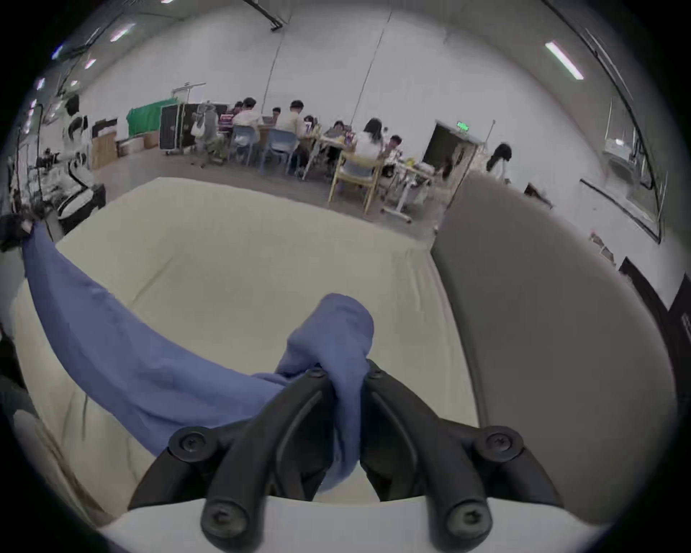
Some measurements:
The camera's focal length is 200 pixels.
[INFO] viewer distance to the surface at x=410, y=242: 1.11m
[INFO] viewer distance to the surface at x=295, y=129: 2.32m
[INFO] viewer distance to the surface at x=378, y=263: 0.84m
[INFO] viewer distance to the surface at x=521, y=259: 0.45m
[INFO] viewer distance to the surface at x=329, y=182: 3.41m
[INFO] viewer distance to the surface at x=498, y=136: 3.81m
